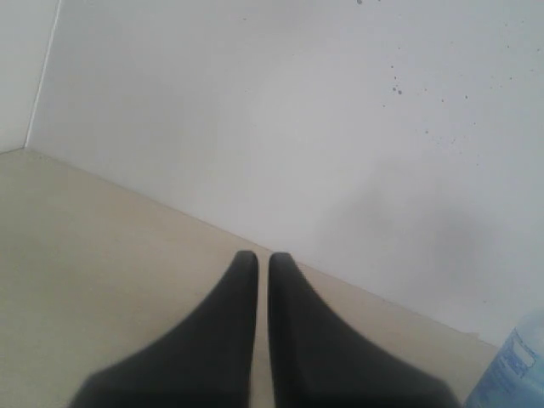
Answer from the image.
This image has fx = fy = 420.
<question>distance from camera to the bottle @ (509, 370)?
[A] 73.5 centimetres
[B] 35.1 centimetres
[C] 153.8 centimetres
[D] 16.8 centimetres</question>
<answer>[B]</answer>
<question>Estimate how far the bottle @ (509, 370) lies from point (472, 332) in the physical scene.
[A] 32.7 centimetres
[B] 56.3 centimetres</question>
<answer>[A]</answer>
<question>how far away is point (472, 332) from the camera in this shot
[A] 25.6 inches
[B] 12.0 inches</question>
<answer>[A]</answer>
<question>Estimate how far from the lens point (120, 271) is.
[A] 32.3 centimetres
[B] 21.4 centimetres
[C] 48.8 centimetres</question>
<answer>[C]</answer>
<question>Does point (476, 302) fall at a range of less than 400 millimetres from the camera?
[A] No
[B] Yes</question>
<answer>[A]</answer>
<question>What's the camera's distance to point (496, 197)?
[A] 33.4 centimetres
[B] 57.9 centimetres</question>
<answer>[B]</answer>
